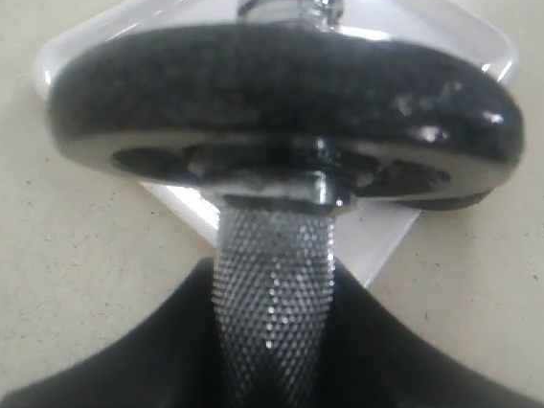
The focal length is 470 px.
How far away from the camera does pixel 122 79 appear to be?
0.063m

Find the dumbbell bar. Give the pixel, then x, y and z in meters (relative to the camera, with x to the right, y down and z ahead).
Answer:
(275, 298), at (0.001, 0.017, 0.085)

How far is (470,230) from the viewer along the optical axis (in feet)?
0.839

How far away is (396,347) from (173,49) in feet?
0.179

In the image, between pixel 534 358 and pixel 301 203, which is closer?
pixel 301 203

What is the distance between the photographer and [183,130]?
6.1 centimetres

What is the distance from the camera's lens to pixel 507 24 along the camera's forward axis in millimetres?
357

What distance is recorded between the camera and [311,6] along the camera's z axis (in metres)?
0.089

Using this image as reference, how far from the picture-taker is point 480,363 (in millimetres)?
221

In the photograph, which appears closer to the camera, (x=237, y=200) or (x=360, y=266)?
(x=237, y=200)

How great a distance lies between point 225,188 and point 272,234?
0.012m

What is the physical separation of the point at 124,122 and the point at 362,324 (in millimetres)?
51

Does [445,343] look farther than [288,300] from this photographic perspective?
Yes

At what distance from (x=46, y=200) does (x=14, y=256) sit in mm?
29

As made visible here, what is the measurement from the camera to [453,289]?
0.236 meters

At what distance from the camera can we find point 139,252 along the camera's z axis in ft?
0.704

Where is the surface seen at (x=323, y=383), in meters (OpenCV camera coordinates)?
(0.009, 0.033, 0.089)

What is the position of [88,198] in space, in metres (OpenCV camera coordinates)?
(-0.086, -0.003, 0.223)
